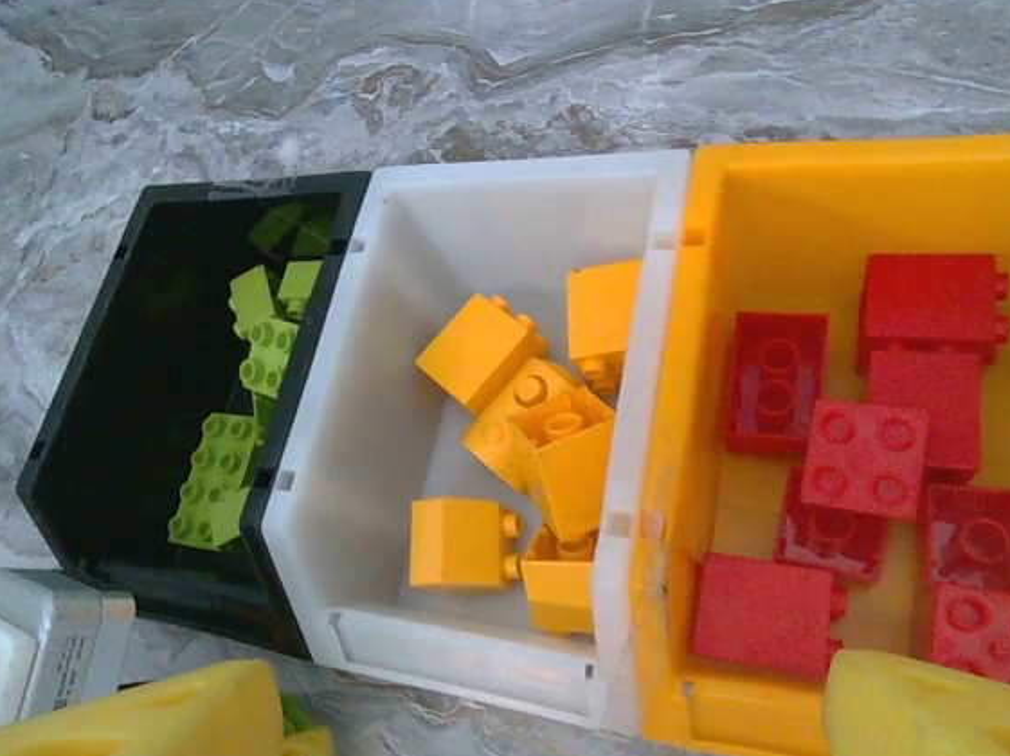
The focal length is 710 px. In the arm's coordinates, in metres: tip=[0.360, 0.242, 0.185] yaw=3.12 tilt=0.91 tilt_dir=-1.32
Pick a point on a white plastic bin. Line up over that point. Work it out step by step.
White plastic bin: pixel (443, 233)
Spot straight below the gripper: (693, 713)
Gap right in the image ≈ -0.077 m
Gap up in the image ≈ 0.176 m
Image right, in the arm's axes = (cos(yaw), sin(yaw)) = (cos(3.12), sin(3.12)) = (-1.000, 0.022)
Image up, in the arm's axes = (-sin(yaw), cos(yaw)) = (-0.022, -1.000)
Move = gap right · image right + gap up · image up = -0.077 · (-1.000, 0.022) + 0.176 · (-0.022, -1.000) = (0.073, -0.178) m
New position = tip + move = (0.360, 0.242) + (0.073, -0.178) = (0.433, 0.064) m
Distance to move = √(0.073² + (-0.178)²) = 0.192 m
Lined up to begin with (within 0.02 m)? 0.192 ≥ 0.02, so no
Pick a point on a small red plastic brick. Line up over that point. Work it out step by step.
Small red plastic brick: pixel (868, 449)
Spot straight below the gripper: (693, 713)
Gap right in the image ≈ 0.059 m
Gap up in the image ≈ 0.068 m
Image right, in the arm's axes = (cos(yaw), sin(yaw)) = (cos(3.12), sin(3.12)) = (-1.000, 0.022)
Image up, in the arm's axes = (-sin(yaw), cos(yaw)) = (-0.022, -1.000)
Move = gap right · image right + gap up · image up = 0.059 · (-1.000, 0.022) + 0.068 · (-0.022, -1.000) = (-0.060, -0.067) m
New position = tip + move = (0.360, 0.242) + (-0.060, -0.067) = (0.300, 0.175) m
Distance to move = √((-0.060)² + (-0.067)²) = 0.090 m
Lined up to begin with (within 0.02 m)? 0.090 ≥ 0.02, so no
